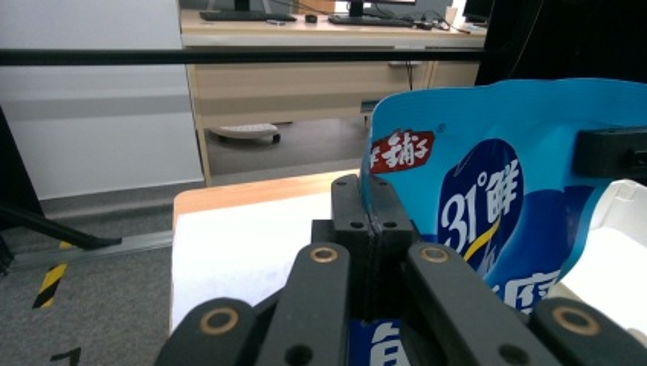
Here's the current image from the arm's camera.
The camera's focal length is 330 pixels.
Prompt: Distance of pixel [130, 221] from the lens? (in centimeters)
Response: Approximately 140.5 cm.

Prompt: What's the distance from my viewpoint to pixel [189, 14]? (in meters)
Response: Close to 1.532 m.

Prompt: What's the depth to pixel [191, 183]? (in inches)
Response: It's 61.8 in away.

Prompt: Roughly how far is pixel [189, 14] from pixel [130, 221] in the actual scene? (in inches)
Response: About 38.6 in, straight-line.

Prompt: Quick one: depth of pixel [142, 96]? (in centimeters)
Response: Close to 130.2 cm.

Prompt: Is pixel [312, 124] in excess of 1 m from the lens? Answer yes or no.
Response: Yes.

